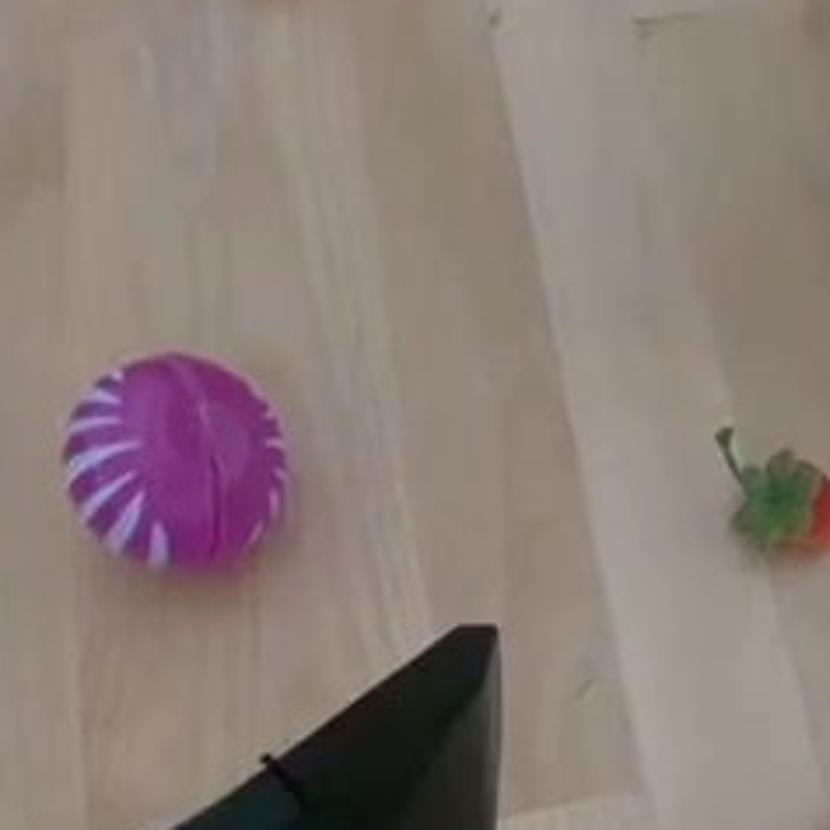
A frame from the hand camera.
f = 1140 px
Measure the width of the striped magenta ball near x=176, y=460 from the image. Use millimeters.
52
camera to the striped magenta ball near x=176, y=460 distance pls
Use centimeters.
27.6
